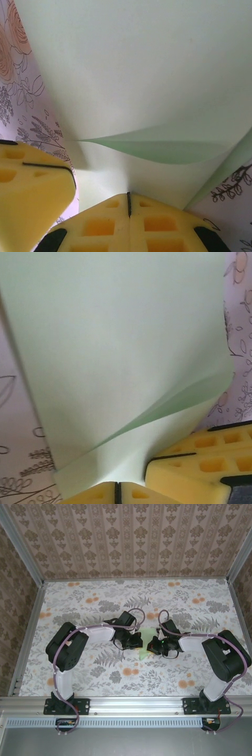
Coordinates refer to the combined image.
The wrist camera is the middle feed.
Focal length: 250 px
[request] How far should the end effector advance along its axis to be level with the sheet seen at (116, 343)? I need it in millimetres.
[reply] 17 millimetres ahead.
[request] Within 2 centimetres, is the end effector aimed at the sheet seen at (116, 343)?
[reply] no
